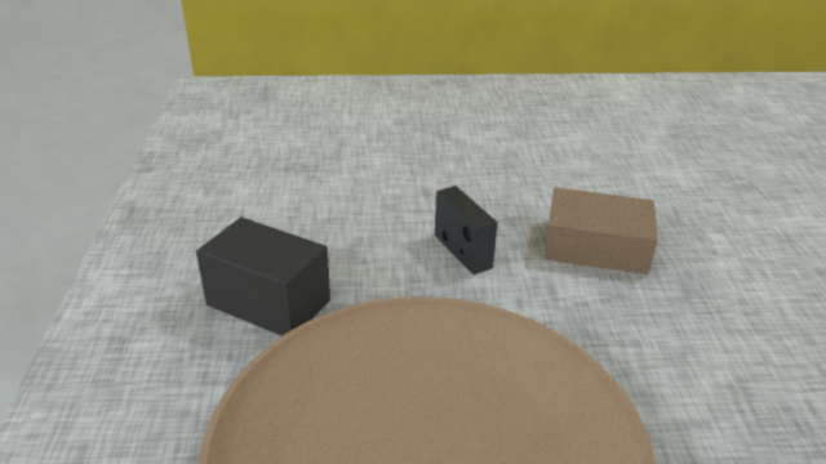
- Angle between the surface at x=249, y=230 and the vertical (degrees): 90 deg
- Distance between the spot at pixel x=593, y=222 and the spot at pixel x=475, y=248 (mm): 103 mm
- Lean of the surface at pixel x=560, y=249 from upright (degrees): 0 deg
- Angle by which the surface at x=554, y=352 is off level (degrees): 28 deg
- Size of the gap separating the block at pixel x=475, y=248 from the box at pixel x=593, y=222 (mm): 46 mm
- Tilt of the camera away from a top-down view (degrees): 55 deg
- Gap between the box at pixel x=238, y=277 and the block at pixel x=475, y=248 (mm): 117 mm
